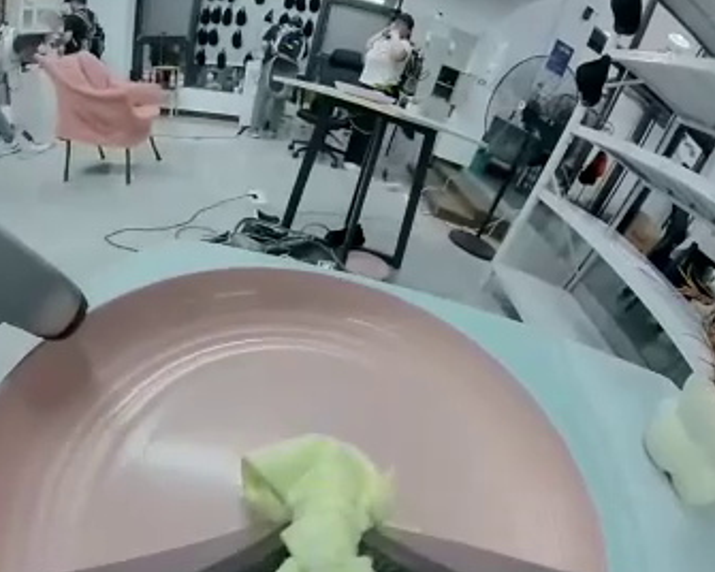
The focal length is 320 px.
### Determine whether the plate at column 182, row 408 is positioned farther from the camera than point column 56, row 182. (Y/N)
N

